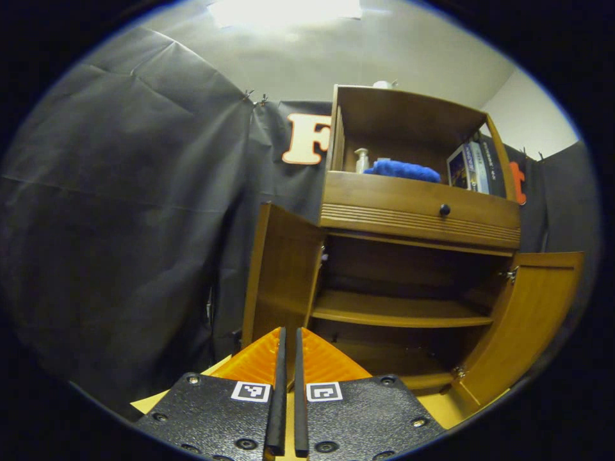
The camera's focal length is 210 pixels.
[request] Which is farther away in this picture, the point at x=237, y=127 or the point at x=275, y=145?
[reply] The point at x=275, y=145.
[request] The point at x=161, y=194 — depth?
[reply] 447mm.
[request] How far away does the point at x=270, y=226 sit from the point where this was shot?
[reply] 189mm.
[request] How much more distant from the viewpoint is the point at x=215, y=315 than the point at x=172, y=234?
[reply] 188mm.
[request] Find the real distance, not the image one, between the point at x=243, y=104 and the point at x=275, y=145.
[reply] 306mm.
